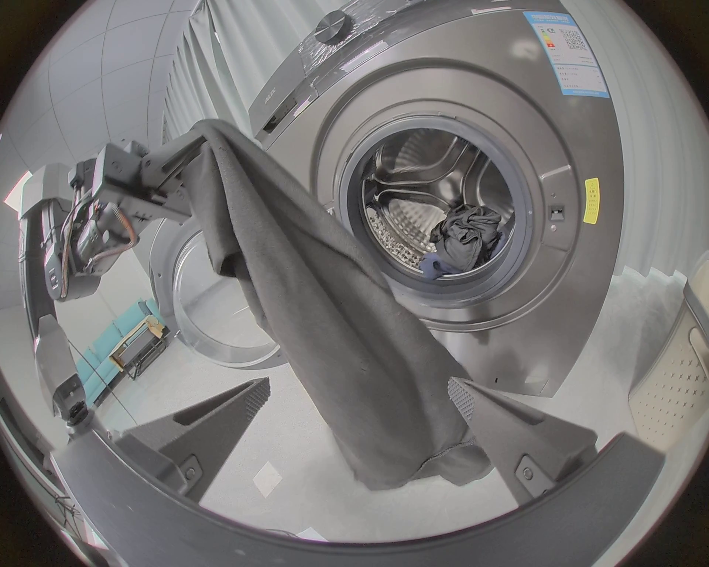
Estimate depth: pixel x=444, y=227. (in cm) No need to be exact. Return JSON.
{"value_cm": 46}
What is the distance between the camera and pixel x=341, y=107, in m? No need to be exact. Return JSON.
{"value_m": 0.23}
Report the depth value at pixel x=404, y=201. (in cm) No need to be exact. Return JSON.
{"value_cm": 58}
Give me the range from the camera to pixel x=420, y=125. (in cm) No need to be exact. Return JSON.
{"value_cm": 20}
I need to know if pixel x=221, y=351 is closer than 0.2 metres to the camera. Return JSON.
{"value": false}
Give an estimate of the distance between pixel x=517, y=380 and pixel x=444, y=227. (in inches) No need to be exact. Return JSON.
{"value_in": 16}
